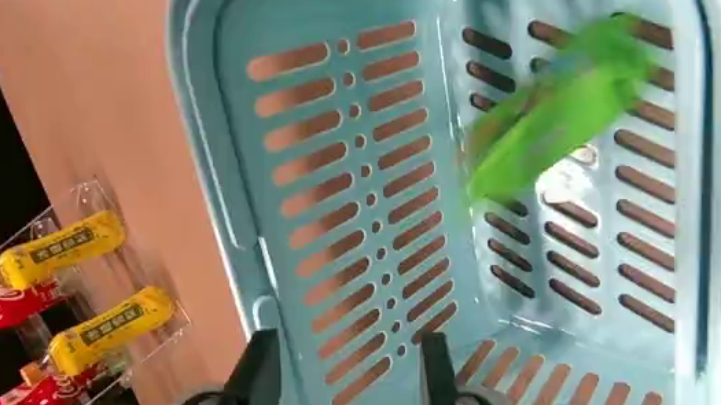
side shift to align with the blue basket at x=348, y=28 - left by 1.0 cm
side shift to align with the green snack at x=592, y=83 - right by 11.8 cm
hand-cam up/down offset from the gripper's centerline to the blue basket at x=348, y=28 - up by 11.6 cm
